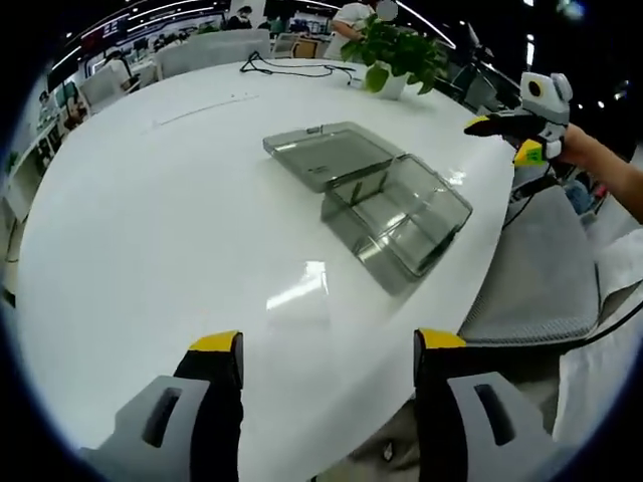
| pixel (395, 67) distance to camera (centimetres) | 45.7 |
| d(pixel (184, 303), pixel (295, 340)) (centimetres) | 9.9 |
| farther from camera (pixel (256, 273) vs pixel (308, 405)) | pixel (256, 273) |
| further back: pixel (184, 303) or pixel (418, 176) | pixel (418, 176) |
| pixel (295, 340) depth (from camera) (centimetres) | 15.1 |
| pixel (176, 300) depth value (centimetres) | 14.3 |
| real distance pixel (308, 405) to pixel (418, 176) (centimetres) | 29.2 |
